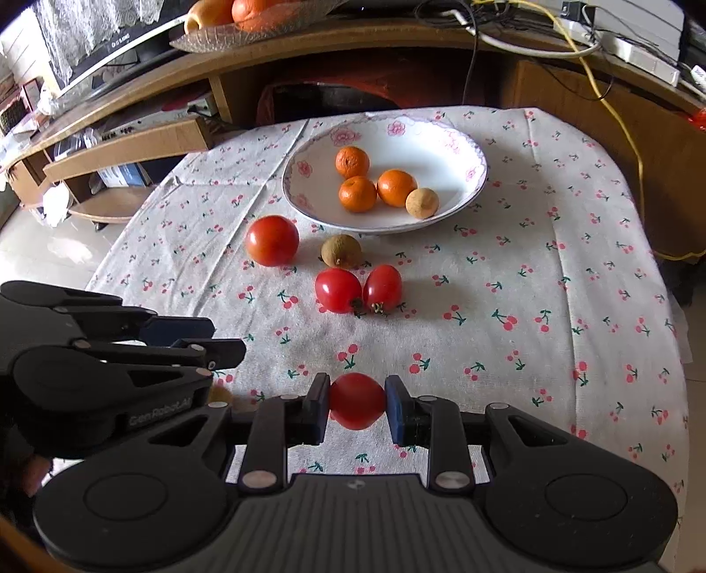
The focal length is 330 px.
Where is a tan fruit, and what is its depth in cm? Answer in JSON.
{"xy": [342, 251], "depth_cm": 23.8}
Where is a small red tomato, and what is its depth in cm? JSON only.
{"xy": [273, 235], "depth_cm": 24.0}
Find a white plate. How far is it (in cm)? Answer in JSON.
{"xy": [445, 161], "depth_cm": 29.5}
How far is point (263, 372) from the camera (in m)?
0.218
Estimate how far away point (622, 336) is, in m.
0.184
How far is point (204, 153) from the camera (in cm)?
41.3
